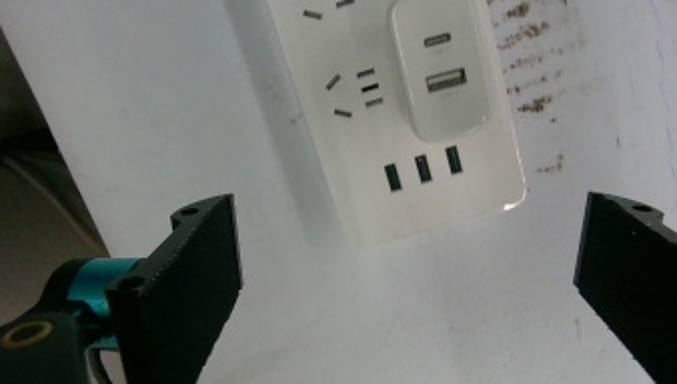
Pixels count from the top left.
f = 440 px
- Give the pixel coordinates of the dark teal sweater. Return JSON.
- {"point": null}
- Could you estimate how far the strip at (x=357, y=153) is from the camera? (Unit: mm) Return JSON.
- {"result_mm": 192}
